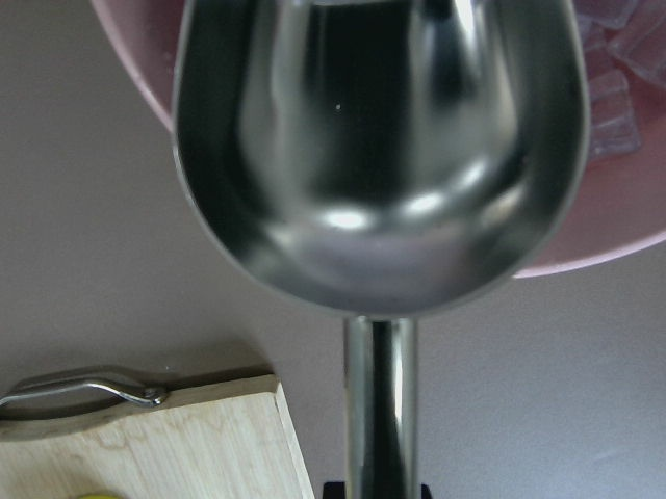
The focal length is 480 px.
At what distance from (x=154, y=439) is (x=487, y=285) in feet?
0.698

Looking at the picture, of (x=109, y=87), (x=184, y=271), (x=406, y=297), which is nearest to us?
(x=406, y=297)

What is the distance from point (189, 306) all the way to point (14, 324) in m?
0.093

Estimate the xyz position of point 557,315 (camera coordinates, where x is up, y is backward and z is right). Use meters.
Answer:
(-0.035, -0.246, 0.114)

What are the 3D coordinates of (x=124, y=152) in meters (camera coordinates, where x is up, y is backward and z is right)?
(0.044, -0.219, -0.095)

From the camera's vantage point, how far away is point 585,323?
248 millimetres

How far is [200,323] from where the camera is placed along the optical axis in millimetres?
248

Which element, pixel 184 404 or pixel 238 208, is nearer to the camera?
pixel 238 208

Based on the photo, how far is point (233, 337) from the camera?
0.823ft

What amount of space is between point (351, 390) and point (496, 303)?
163 millimetres

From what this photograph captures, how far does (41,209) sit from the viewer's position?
228 mm

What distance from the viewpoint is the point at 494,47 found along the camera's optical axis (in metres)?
0.120

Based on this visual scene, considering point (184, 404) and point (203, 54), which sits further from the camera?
point (184, 404)

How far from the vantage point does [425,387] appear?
26.1 cm

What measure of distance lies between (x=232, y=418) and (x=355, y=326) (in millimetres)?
174

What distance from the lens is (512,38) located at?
0.117 m

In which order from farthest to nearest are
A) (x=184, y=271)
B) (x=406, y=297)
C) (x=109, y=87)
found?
1. (x=184, y=271)
2. (x=109, y=87)
3. (x=406, y=297)

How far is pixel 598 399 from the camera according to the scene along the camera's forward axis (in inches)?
10.36

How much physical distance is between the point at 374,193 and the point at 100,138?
15.2 cm

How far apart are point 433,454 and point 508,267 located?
0.200 meters

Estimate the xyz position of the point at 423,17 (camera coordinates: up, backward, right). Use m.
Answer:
(0.058, -0.120, 0.022)

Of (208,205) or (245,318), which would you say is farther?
(245,318)

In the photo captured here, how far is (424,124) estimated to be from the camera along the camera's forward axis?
4.92 inches
